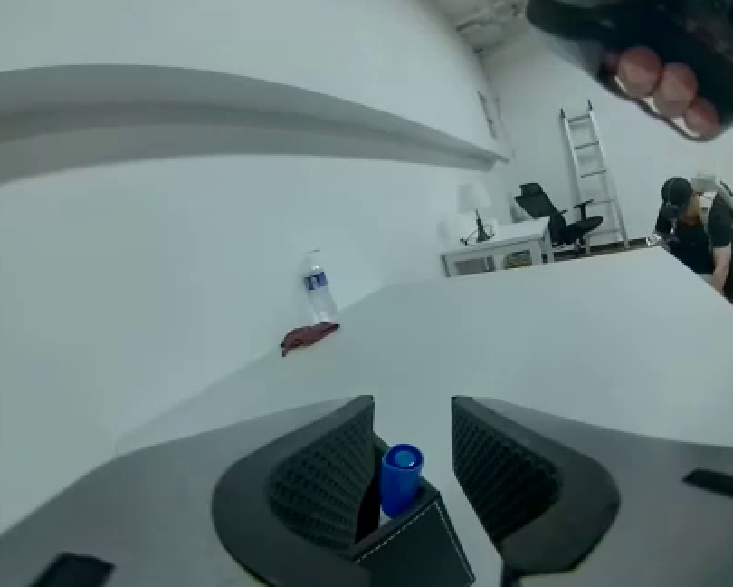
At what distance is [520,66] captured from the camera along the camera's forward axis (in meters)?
2.245

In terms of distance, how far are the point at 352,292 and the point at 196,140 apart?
0.613 m

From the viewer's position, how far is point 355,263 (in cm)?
92.2

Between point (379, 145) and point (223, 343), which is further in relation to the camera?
point (379, 145)

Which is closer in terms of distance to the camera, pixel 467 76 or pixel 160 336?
pixel 160 336

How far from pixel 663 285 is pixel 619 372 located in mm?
268

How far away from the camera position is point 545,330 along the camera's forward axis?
1.251ft

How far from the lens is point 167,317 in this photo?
50.2cm

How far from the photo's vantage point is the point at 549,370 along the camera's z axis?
297mm

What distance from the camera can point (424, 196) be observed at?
1298mm

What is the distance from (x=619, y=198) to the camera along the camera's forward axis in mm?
2083

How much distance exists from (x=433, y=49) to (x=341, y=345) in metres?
1.897

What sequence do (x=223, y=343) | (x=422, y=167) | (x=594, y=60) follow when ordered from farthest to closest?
(x=422, y=167) → (x=223, y=343) → (x=594, y=60)

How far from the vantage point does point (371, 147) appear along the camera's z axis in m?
1.014

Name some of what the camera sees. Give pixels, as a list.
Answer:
- holder (417, 571)
- blue cap (400, 477)
- water bottle (314, 287)

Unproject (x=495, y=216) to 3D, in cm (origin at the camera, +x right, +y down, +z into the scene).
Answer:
(114.6, -69.0, 221.0)

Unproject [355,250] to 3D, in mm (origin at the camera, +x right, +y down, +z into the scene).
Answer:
(-39, -144, 925)

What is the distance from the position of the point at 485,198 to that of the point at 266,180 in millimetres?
1052
